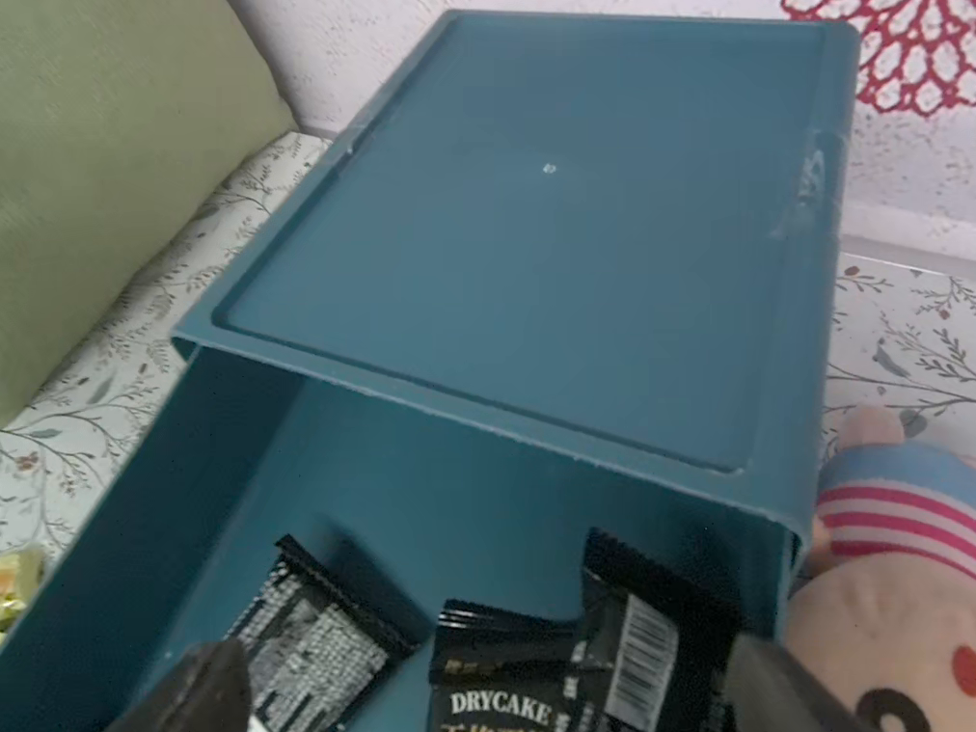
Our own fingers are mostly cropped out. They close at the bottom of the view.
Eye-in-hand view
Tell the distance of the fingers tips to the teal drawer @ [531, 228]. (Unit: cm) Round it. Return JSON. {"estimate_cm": 15}
